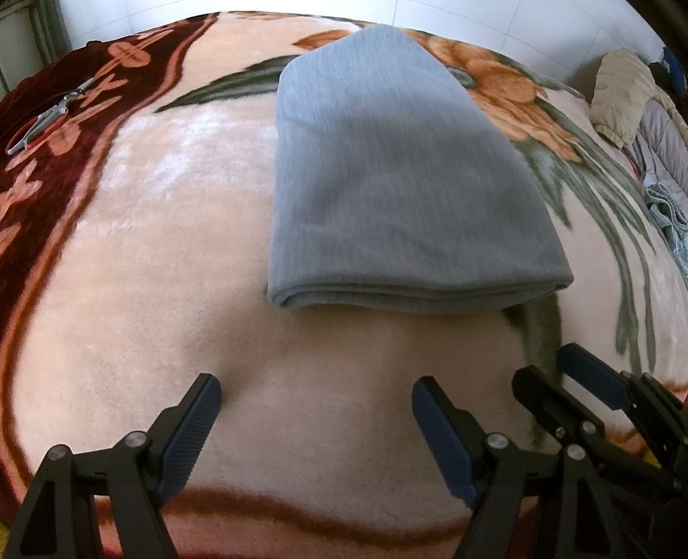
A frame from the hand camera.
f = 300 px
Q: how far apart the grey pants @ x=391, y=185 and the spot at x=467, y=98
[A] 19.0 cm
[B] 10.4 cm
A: [B]
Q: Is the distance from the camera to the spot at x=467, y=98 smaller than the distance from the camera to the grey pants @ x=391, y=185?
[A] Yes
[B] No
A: [B]
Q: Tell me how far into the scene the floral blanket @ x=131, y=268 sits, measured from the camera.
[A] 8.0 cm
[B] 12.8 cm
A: [B]
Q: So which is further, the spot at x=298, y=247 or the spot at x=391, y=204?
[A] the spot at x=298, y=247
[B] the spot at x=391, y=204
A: [B]
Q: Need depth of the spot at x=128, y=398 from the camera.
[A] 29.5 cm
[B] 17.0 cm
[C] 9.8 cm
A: [C]
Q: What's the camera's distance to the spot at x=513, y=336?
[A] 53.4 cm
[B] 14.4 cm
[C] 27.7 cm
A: [B]
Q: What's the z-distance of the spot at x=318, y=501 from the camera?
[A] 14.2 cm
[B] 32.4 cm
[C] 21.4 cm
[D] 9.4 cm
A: [D]
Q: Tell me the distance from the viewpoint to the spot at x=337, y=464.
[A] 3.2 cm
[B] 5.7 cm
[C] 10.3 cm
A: [C]
